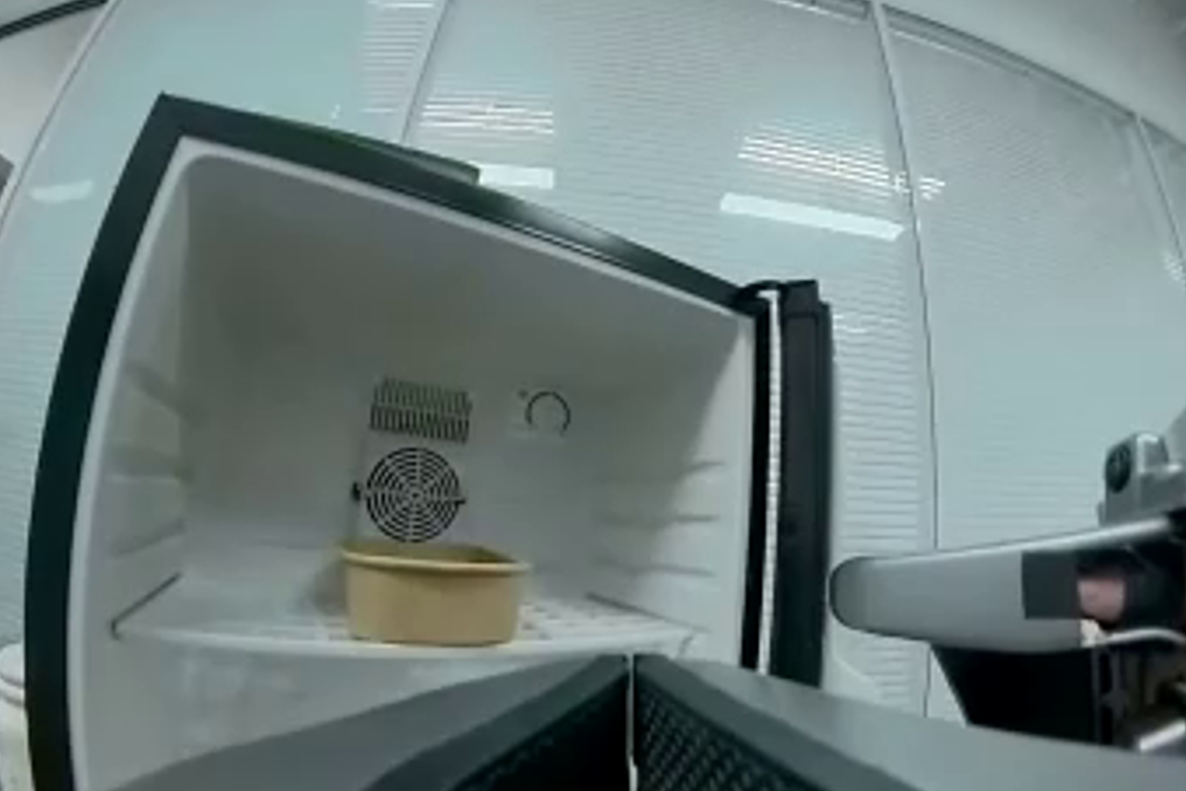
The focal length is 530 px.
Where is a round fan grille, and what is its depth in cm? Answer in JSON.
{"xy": [411, 495], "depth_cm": 42.6}
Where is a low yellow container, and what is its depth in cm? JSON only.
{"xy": [404, 593], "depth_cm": 26.9}
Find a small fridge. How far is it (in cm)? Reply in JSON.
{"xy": [323, 344], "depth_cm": 41.1}
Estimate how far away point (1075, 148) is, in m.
1.16
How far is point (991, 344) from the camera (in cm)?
98.2
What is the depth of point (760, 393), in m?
0.38
